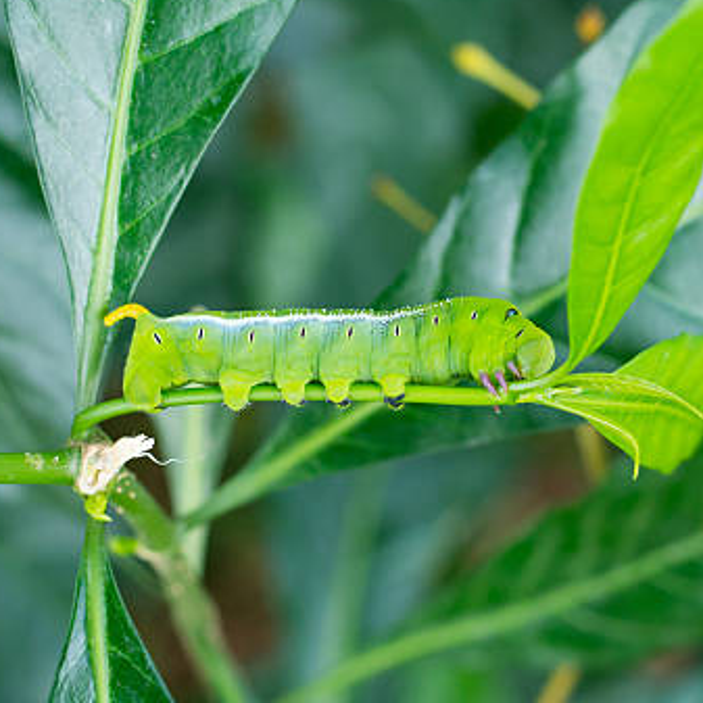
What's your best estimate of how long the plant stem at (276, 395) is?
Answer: ~2.2 in
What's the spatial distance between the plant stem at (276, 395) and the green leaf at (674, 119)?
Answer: ~2.8 in
